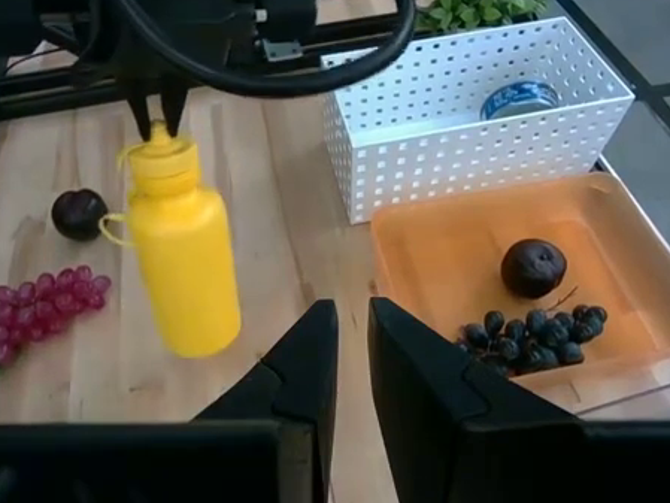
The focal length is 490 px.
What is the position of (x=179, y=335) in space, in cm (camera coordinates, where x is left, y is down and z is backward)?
(12.7, 6.8, -39.3)

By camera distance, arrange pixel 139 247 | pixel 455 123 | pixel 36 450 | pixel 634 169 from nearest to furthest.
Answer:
1. pixel 36 450
2. pixel 139 247
3. pixel 455 123
4. pixel 634 169

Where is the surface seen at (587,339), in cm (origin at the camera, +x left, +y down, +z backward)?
(-21.1, 7.4, -41.6)

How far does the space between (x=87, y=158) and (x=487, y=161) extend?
48.7 centimetres

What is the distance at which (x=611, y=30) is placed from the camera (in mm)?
2167

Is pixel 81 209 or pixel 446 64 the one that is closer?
pixel 81 209

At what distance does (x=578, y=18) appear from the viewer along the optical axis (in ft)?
7.30

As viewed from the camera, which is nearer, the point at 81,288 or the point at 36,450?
the point at 36,450

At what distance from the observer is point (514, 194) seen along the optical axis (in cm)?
50.1

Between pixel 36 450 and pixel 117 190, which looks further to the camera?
pixel 117 190

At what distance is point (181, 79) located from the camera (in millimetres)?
288

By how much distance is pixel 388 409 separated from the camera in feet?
0.30

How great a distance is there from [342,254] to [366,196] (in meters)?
0.07

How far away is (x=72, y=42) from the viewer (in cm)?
24.4

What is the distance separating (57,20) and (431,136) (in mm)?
317

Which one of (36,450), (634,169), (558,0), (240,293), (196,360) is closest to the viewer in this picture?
(36,450)

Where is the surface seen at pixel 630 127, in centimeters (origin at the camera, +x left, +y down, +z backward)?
(-109.9, -46.2, -183.1)

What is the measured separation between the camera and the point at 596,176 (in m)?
0.50

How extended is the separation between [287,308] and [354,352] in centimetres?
8.1

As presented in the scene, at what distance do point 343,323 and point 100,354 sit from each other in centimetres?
23.9

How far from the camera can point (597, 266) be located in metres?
0.51

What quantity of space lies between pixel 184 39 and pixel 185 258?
0.17m

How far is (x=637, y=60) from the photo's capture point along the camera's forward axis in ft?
6.73
